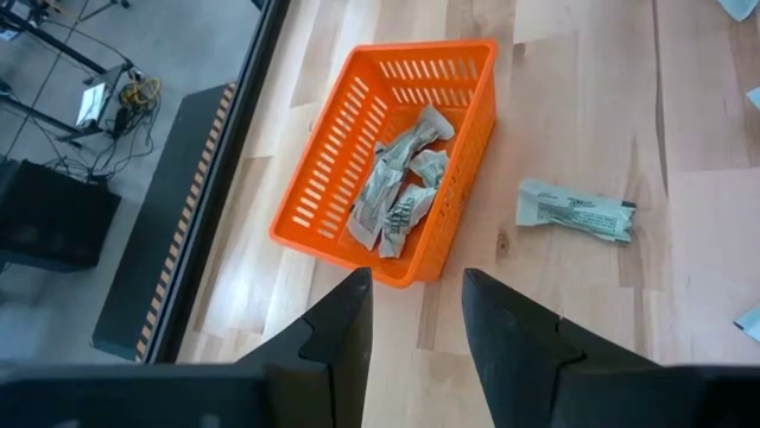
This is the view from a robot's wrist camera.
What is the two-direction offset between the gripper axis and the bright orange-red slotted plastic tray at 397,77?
Left: 0.1 cm, up: 5.6 cm.

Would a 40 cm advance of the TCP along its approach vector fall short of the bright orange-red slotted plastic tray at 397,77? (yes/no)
No.

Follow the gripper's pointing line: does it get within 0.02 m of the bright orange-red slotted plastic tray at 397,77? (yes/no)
No.

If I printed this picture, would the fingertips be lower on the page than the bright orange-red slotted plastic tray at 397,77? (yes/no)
Yes.

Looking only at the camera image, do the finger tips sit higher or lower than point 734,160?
Lower.

